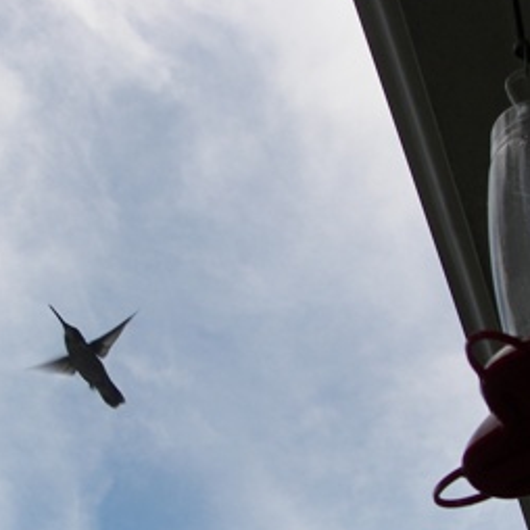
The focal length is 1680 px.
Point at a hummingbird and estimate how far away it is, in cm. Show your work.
Pixel: (88, 359)
Edges: (49, 305), (122, 403)
Size in the image = sqrt((122 - 49)^2 + (403 - 305)^2) = 122 px
Actual size: about 8.5 cm
Depth = focal length * actual size / size in the image = 1680 * 8.5 / 122 = 117.0 cm
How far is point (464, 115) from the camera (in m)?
0.451
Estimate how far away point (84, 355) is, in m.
1.167
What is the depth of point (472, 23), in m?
0.442
